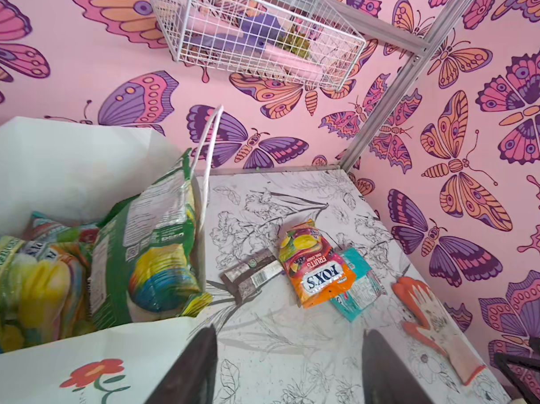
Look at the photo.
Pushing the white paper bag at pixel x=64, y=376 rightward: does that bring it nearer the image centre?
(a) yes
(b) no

a

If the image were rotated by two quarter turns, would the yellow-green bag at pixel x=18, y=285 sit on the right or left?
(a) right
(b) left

a

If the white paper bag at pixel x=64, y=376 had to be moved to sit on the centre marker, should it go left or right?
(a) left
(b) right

b

